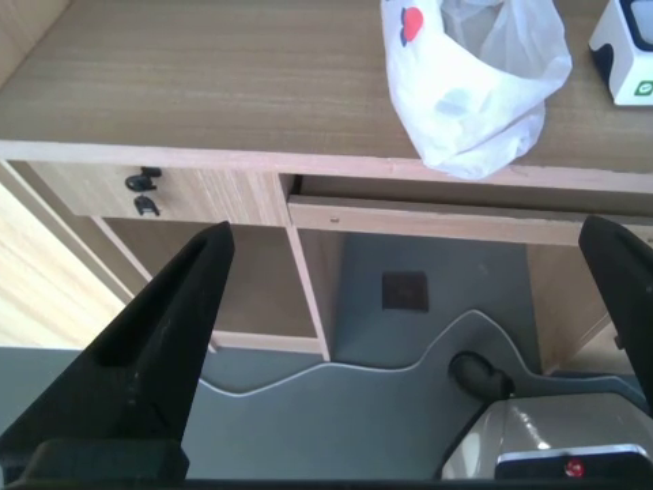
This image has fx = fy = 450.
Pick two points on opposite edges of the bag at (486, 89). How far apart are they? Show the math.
True size ~ 15.3 cm
Edge pixels: (391, 89), (555, 89)
Size in pixels = 555 - 391 = 164 px
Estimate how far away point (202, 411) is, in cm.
102.0
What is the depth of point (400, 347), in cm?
108.4
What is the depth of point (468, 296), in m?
1.154
